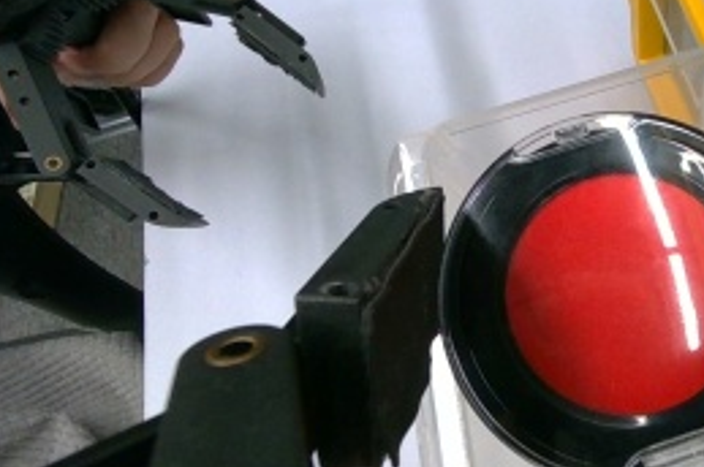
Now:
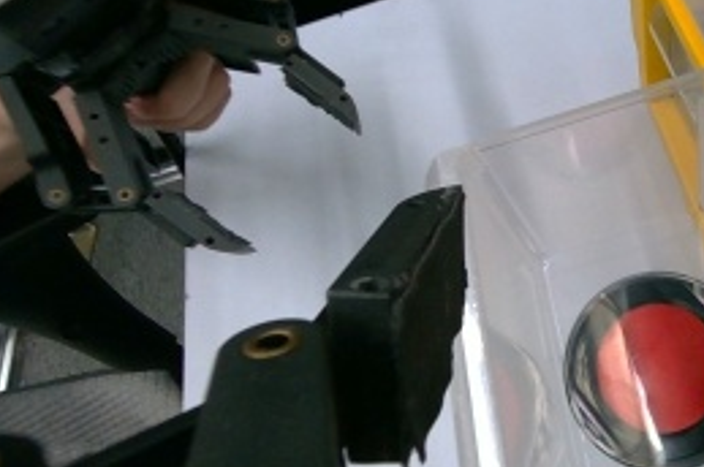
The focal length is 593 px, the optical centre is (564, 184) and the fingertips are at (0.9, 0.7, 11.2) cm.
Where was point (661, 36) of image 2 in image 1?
out of view
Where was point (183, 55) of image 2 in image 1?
[118, 4]
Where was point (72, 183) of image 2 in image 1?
out of view
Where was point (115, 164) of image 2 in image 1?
[41, 128]
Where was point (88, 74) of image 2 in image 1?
[1, 24]
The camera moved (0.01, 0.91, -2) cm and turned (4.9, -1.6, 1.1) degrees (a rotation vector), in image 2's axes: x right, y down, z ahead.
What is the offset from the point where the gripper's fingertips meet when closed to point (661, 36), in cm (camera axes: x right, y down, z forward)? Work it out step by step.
Match in image 1: out of view, so can't triangulate
Depth by eye ≈ 29.3 cm
Right of the camera = (x − centre x) × depth ÷ focal length = (661 − 564) × 29.3 ÷ 593 = 4.8 cm
Down from the camera = (y − centre y) × depth ÷ focal length = (36 − 184) × 29.3 ÷ 593 = -7.3 cm
From the fingertips = (right, down, depth) − fingertips = (4.8, -7.3, 29.3) − (0.9, 0.7, 11.2) = (3.9, -8.0, 18.1) cm
Would the fingertips close on that exact spot? no
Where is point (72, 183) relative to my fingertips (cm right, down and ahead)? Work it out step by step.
Match in image 1: out of view, so can't triangulate
Depth by eye ≈ 22.2 cm
Right of the camera ≈ -18.7 cm
Down from the camera ≈ 0.0 cm
From the fingertips = (right, down, depth) − fingertips = (-18.7, 0.0, 22.2) − (0.9, 0.7, 11.2) = (-19.6, -0.7, 11.0) cm
Would the fingertips close on that exact spot? no
